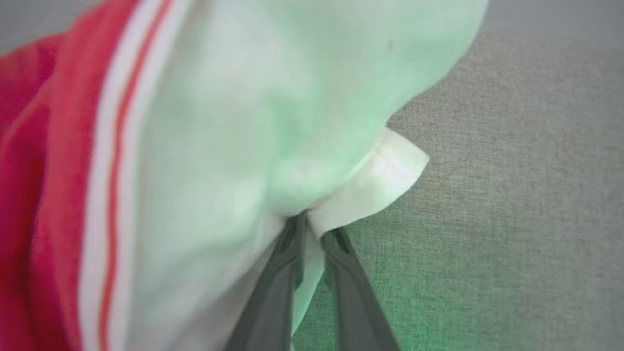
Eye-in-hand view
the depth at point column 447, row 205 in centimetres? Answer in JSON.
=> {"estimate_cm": 10.2}
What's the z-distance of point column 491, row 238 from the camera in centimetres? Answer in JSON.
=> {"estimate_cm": 9.8}
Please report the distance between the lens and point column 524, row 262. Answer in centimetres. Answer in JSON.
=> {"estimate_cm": 9.6}
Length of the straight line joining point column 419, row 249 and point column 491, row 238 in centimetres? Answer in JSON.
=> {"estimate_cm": 3.1}
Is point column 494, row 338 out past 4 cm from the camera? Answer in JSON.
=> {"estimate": true}
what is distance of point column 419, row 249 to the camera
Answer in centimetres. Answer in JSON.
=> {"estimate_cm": 9.7}
